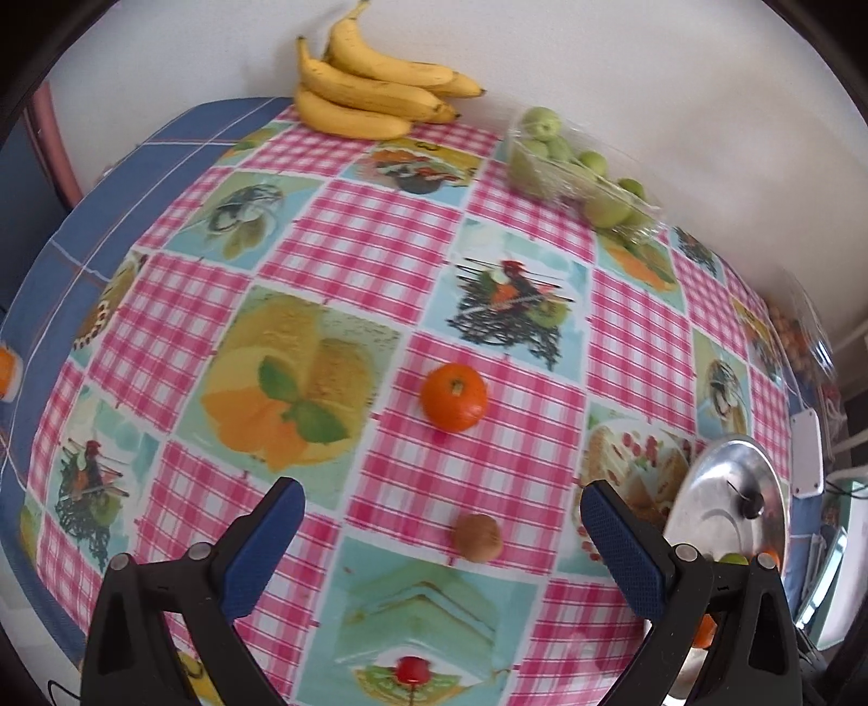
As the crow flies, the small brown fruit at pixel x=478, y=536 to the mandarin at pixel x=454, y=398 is 7.1 cm.
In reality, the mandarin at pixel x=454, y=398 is 3.7 cm wide.
